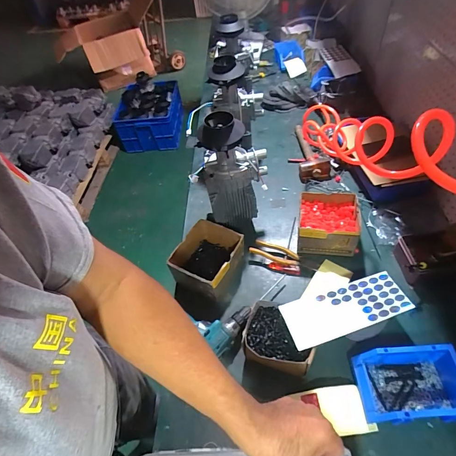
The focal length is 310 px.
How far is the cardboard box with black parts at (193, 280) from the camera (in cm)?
77.5
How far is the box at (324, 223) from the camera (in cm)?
82.4
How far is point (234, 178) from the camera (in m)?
0.74
